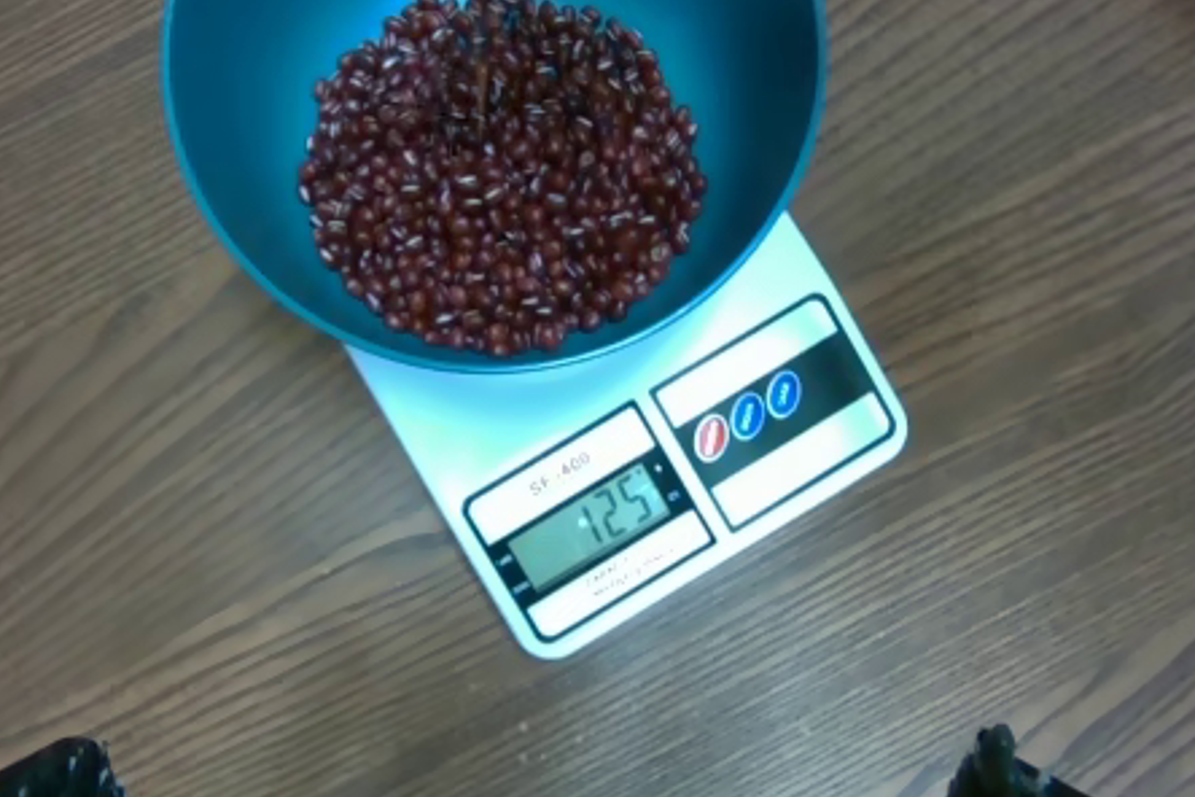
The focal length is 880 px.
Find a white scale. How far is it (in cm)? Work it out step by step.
Location: (623, 464)
Edges: (444, 512), (834, 288)
Size in the image = sqrt((834 - 444)^2 + (512 - 288)^2) = 450 px
Actual size: about 15.1 cm
Distance = focal length * actual size / size in the image = 880 * 15.1 / 450 = 29.5 cm
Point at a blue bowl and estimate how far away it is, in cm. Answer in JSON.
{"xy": [257, 47], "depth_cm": 24.9}
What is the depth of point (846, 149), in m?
0.322
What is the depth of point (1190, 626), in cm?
30.6
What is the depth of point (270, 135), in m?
0.260
